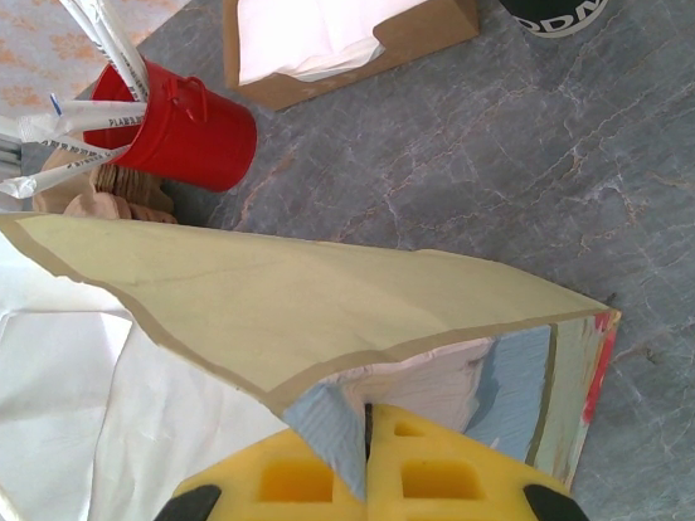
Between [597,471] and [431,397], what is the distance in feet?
0.779

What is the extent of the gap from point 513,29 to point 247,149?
25.5 centimetres

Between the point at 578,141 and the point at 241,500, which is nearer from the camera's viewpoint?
the point at 241,500

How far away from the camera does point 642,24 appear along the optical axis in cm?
28.8

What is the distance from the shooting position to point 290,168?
445 mm

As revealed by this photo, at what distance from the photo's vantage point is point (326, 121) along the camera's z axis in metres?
0.426

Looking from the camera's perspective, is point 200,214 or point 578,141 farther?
point 200,214

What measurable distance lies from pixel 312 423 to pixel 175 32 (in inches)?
24.20

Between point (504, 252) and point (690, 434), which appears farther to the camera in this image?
point (504, 252)

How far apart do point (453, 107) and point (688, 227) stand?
0.173 metres

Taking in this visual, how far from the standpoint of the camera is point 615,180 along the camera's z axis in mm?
290

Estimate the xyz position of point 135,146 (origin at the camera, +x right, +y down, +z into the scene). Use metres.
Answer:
(-0.167, -0.090, 0.391)

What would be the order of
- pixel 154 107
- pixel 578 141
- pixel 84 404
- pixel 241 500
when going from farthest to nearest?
pixel 154 107
pixel 578 141
pixel 84 404
pixel 241 500

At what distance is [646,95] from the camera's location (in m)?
0.284

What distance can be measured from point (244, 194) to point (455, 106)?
22.0cm

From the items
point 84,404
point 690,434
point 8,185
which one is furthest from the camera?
point 8,185

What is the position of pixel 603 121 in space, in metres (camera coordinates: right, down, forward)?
(0.160, -0.087, 0.297)

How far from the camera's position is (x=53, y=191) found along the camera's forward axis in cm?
50.5

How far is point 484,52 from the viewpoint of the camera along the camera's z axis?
34.8cm

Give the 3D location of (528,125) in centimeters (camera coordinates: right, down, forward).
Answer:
(12.2, -9.1, 32.4)

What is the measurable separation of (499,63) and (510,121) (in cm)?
4.5

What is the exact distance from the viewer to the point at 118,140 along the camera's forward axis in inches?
17.27

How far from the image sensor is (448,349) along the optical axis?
0.104 metres
